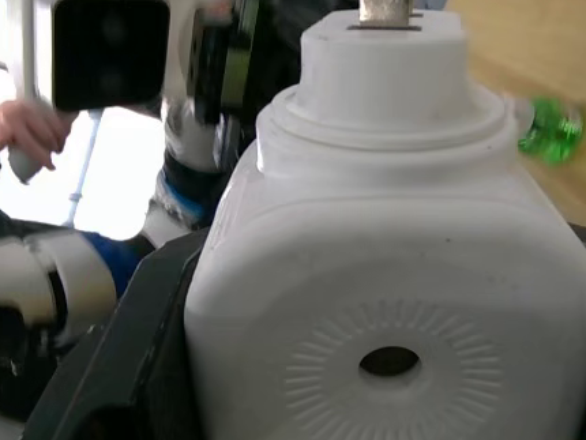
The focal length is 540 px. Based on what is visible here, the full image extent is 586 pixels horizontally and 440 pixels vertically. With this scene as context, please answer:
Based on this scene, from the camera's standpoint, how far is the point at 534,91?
0.394m

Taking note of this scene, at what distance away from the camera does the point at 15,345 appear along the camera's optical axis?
1.026 feet

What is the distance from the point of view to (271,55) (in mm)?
187

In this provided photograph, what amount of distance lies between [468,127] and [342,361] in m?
0.035

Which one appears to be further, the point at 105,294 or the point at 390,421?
the point at 105,294

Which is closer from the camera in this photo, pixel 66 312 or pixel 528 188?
pixel 528 188

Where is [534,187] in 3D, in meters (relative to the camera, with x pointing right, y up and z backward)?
(0.034, 0.005, -0.073)

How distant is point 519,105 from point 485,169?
0.308m

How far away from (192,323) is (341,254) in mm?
21

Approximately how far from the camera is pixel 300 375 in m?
0.074

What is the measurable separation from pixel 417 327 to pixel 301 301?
0.016m

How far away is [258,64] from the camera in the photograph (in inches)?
7.38

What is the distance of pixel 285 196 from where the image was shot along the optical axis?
0.222 feet

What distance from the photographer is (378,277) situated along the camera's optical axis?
6.6 cm

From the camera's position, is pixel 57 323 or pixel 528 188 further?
pixel 57 323

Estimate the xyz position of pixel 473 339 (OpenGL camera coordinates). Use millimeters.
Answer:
(24, -16, -70)

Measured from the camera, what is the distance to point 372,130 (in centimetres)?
6.5

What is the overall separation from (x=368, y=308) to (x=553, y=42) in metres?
0.394

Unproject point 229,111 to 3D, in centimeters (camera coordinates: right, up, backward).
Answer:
(-2.3, 3.9, -19.1)

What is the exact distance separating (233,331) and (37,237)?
322mm

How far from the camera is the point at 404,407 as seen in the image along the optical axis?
0.254 feet
